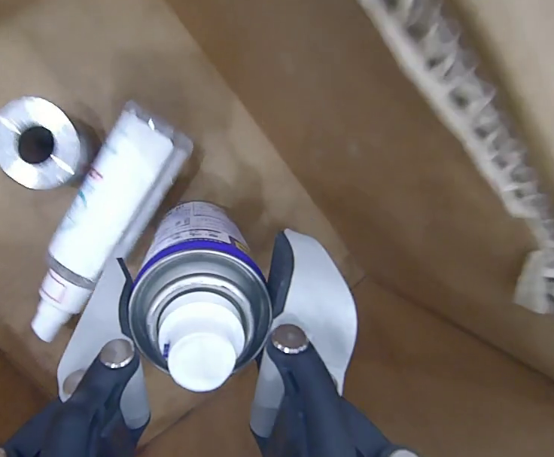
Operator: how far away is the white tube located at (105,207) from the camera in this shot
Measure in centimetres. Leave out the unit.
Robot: 17.1
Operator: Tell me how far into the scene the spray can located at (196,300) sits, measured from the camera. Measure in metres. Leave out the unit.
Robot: 0.088
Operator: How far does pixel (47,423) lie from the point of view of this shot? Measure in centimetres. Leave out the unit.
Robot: 7.1
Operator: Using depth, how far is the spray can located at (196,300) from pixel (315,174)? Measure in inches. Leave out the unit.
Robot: 4.6
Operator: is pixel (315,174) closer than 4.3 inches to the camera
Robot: no
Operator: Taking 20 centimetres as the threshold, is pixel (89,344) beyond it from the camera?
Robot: no
